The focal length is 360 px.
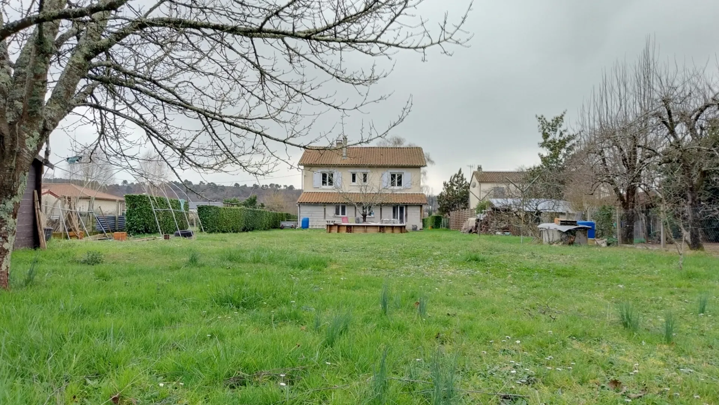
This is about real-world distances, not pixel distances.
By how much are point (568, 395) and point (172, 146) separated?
229 inches

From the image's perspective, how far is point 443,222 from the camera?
1486 inches

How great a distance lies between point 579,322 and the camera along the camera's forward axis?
388cm

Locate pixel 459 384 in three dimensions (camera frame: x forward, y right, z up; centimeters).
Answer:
(221, 61, -112)

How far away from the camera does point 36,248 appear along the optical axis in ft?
32.5

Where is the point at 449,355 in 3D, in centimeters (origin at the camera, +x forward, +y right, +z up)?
(272, 68, -115)

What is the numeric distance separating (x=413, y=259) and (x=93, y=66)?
7.44 meters

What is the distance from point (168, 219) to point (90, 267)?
1492cm

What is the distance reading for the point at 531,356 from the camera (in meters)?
2.93

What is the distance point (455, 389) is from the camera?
79.4 inches

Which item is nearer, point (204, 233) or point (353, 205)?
point (204, 233)

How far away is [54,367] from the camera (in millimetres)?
2148

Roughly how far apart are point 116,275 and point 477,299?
17.5 ft

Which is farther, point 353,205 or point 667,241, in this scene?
point 353,205

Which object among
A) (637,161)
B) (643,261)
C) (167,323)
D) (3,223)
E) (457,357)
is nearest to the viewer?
(457,357)

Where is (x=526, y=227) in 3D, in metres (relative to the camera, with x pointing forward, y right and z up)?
(20.89, 9.71, -1.47)

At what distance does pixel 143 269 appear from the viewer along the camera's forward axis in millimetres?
6055

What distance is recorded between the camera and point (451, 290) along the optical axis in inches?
216

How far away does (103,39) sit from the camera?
4.75 m

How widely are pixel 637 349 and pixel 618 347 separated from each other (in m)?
0.14

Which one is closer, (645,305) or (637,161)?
(645,305)

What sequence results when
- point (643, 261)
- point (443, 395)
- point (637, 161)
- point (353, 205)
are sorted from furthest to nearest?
point (353, 205)
point (637, 161)
point (643, 261)
point (443, 395)

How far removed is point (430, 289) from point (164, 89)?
495 cm
